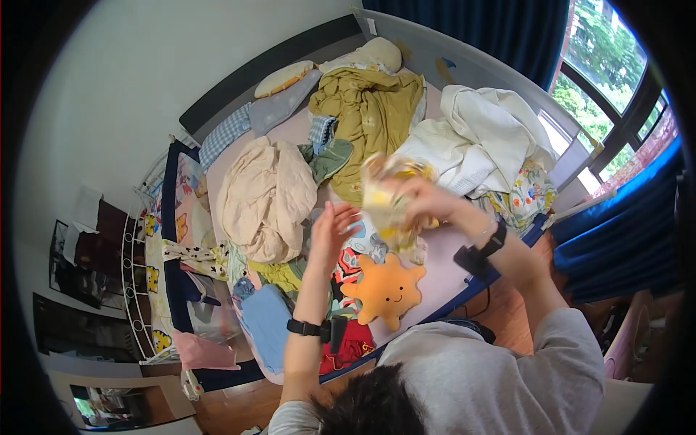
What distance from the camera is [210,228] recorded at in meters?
1.28

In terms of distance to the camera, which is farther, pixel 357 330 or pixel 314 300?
pixel 357 330

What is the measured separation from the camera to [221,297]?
3.303 ft

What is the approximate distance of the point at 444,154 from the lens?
2.795 feet

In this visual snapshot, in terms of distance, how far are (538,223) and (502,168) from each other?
31.2cm

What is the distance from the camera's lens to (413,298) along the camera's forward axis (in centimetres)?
82.8

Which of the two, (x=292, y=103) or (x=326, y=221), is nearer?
(x=326, y=221)

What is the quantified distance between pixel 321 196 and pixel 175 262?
2.781 feet

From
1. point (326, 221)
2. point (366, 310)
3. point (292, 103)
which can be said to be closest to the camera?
point (326, 221)

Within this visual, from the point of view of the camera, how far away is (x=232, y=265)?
107.2 centimetres

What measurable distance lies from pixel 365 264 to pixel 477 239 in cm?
58.3

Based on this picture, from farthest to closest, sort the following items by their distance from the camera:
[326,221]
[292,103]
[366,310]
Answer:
1. [292,103]
2. [366,310]
3. [326,221]

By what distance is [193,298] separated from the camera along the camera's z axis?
0.80 m

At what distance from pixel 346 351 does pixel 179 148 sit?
1.75 m

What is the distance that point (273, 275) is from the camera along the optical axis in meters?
1.04

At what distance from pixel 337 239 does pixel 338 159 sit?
0.67 meters

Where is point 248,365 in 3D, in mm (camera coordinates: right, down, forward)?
(-508, 677, 851)

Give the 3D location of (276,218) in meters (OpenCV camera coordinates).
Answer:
(-0.315, -0.039, 0.884)

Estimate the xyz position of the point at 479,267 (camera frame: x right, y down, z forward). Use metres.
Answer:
(0.223, 0.071, 0.343)

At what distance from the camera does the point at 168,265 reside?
0.78 m

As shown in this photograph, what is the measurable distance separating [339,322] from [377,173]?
0.27m

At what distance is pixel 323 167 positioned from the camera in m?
1.07
